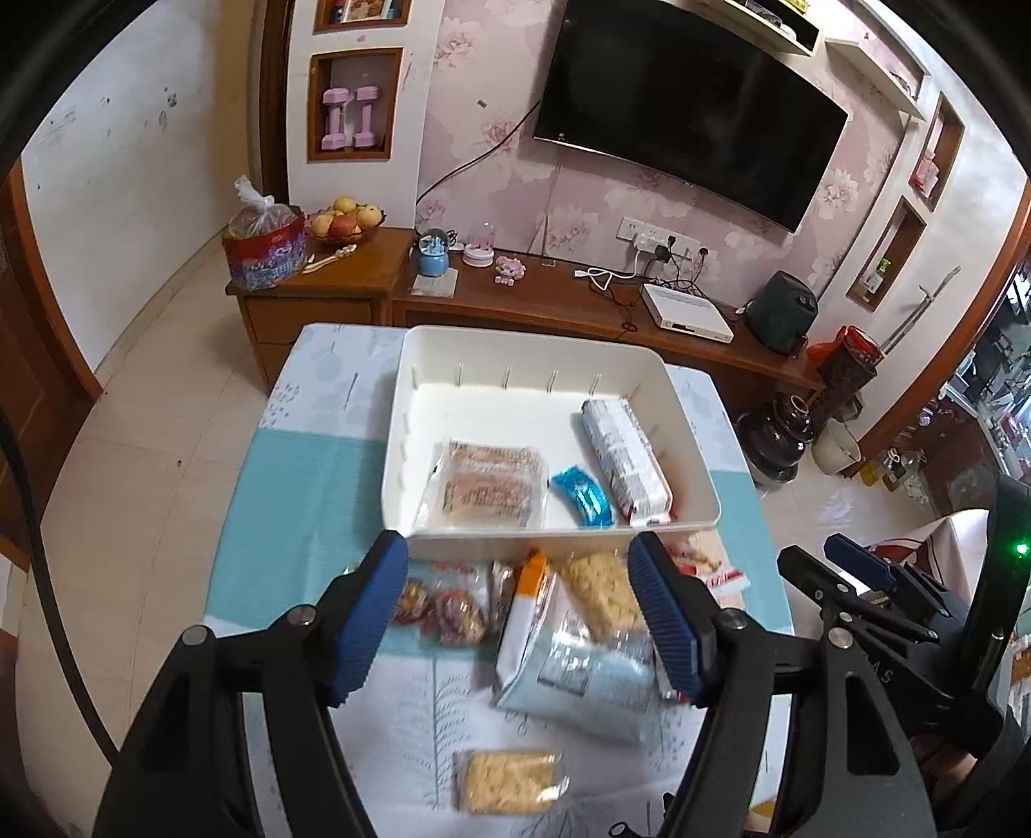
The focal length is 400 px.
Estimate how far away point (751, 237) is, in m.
1.227
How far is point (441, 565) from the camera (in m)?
0.337
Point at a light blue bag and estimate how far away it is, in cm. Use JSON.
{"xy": [580, 684], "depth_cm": 28.3}
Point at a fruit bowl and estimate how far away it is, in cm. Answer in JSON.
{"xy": [345, 220], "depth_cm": 91.9}
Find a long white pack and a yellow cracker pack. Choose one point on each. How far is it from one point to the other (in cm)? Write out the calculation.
Long white pack: at (622, 455), depth ≈ 42.3 cm
Yellow cracker pack: at (600, 594), depth ≈ 31.4 cm
Offset in the image plane ≈ 12.2 cm
Depth offset = 42.3 − 31.4 = 10.9 cm
Total distance = √(offset in the image plane² + depth offset²) = √(12.2² + 10.9²) = 16.4 cm
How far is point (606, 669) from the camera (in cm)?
29.3
